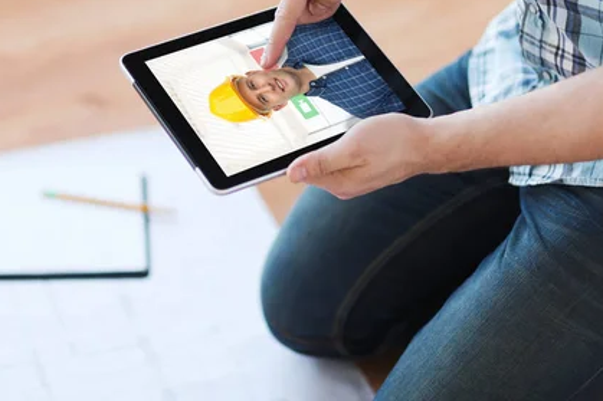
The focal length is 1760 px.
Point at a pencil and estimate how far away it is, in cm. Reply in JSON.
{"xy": [102, 201], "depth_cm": 208.5}
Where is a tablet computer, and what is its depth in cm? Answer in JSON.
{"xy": [265, 101], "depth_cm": 173.1}
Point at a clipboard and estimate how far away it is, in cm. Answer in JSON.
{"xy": [12, 226], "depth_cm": 204.9}
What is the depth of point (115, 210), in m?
2.084
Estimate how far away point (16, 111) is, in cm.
221.8
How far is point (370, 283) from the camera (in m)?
1.877
